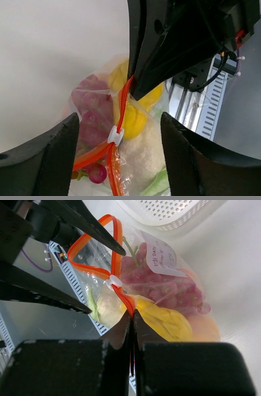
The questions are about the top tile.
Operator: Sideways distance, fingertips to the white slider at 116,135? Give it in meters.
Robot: 0.002 m to the left
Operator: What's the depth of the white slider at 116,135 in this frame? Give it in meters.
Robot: ~0.175 m
